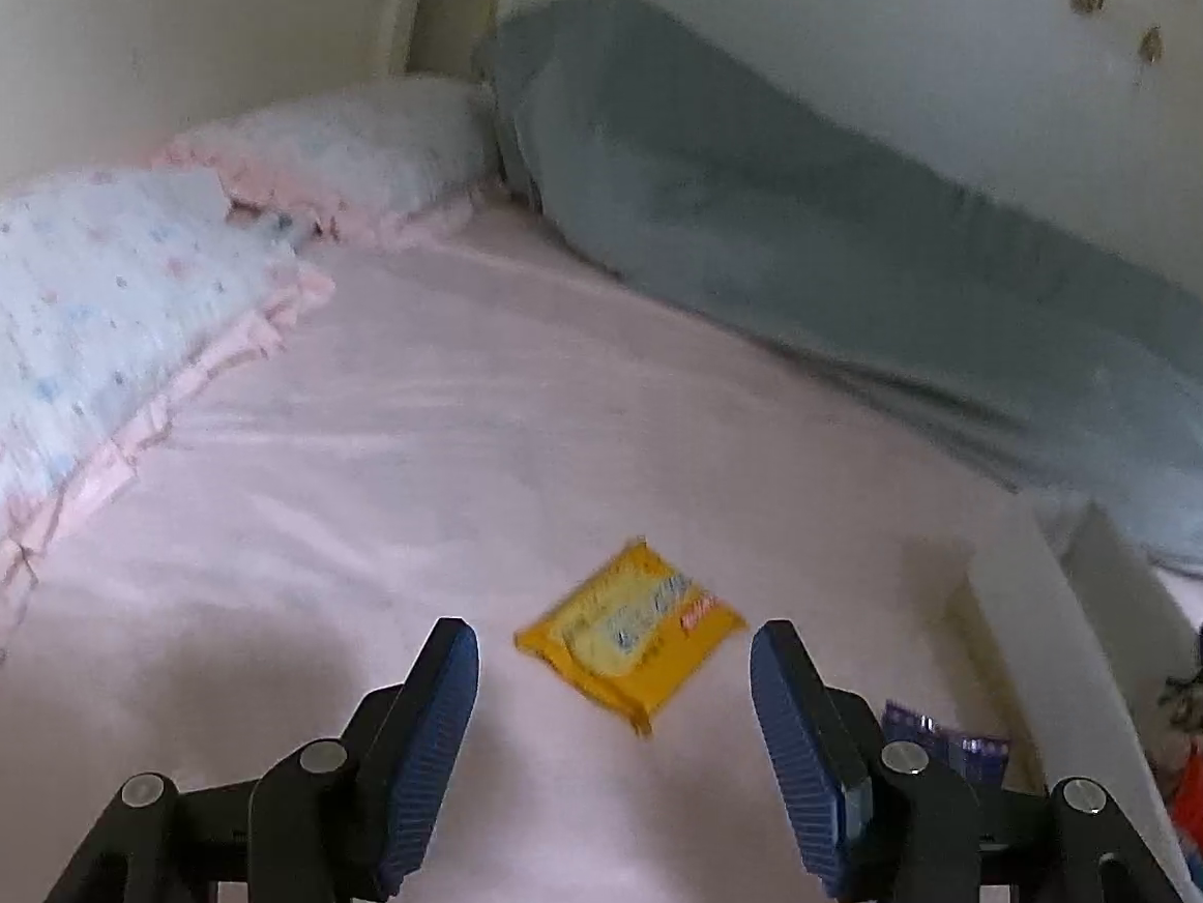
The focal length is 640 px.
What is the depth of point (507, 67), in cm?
63.0
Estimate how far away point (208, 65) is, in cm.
51.6
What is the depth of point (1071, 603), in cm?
26.8
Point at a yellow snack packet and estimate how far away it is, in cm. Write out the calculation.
Position in the image: (628, 636)
Edges: (578, 586), (683, 680)
Size in pixels = sqrt((683 - 578)**2 + (680 - 586)**2) = 141 px
Real size ~ 7.1 cm
Depth = focal length * real size / size in pixels = 640 * 7.1 / 141 = 32.2 cm
